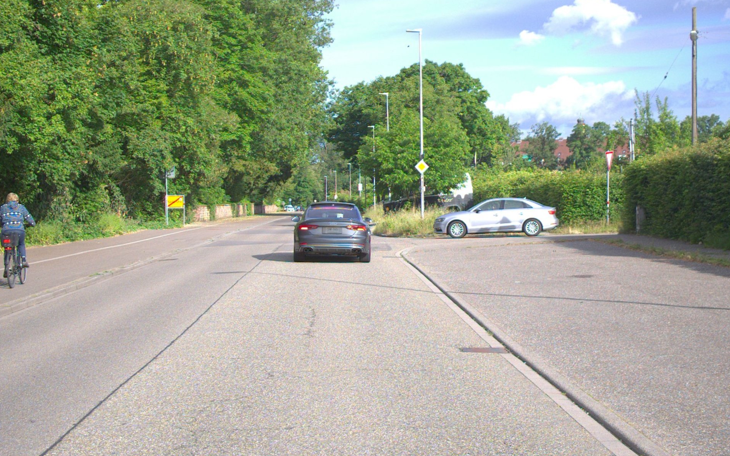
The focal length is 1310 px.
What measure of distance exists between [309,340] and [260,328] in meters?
1.54

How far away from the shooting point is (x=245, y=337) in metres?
15.2

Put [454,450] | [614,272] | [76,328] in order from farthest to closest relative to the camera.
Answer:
[614,272]
[76,328]
[454,450]

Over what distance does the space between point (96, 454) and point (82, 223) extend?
4035cm

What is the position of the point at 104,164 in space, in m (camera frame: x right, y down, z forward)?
(-9.98, -2.40, 50.31)

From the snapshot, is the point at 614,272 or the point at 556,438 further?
the point at 614,272

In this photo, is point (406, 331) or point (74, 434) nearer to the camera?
point (74, 434)

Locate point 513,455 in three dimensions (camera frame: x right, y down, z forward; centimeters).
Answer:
(94, 143, 829)

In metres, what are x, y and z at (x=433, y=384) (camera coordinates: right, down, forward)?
(0.59, 1.35, 11.39)

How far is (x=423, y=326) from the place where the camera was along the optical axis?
16622mm

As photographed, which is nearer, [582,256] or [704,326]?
[704,326]

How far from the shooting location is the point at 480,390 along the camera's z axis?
11081mm

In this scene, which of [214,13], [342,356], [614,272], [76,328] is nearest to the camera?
[342,356]

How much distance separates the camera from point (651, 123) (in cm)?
5890

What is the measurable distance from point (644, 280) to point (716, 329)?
7.62 meters

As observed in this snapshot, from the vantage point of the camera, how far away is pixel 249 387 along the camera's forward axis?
10.9 m

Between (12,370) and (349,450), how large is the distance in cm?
559

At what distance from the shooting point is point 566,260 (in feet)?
98.5

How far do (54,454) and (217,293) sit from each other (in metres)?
13.9

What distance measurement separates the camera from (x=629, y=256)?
3045 centimetres

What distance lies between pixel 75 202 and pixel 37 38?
276 inches

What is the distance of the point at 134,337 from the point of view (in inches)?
614

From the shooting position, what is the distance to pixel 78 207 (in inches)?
1969
